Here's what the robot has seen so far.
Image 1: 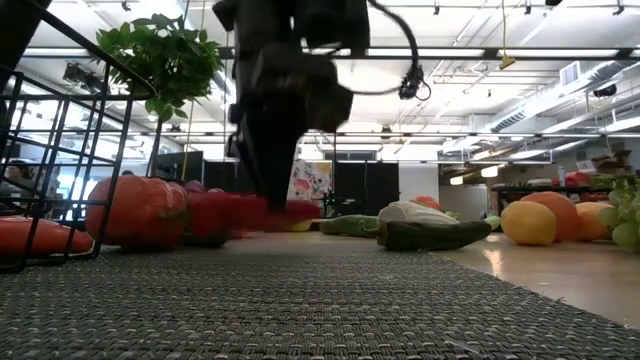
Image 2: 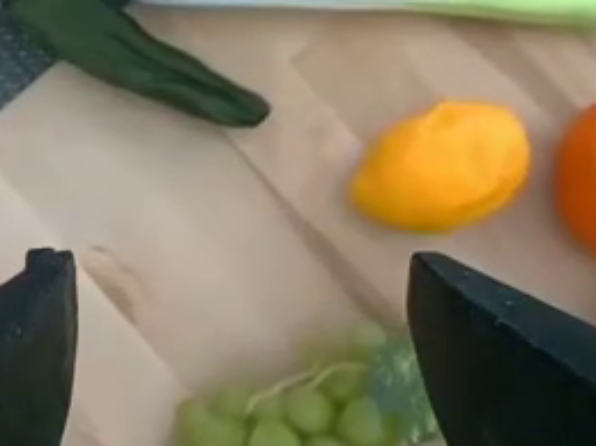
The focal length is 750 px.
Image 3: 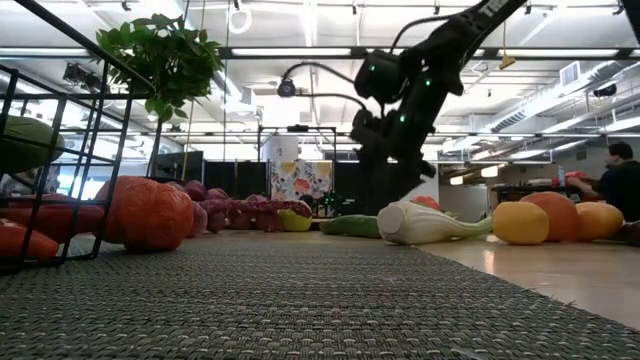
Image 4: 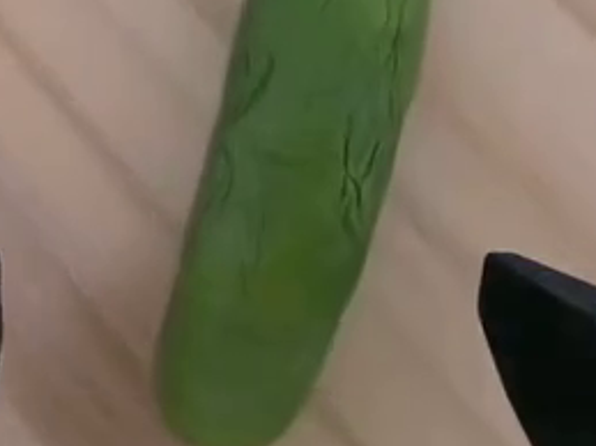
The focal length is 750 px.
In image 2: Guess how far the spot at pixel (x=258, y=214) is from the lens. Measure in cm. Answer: 35.6
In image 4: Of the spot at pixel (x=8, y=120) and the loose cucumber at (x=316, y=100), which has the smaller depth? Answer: loose cucumber at (x=316, y=100)
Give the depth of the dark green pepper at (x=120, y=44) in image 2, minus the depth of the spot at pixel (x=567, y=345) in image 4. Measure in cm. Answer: 23.1
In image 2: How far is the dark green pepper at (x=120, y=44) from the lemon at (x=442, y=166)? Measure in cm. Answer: 15.0
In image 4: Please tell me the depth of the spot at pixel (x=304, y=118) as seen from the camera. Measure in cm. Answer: 13.6
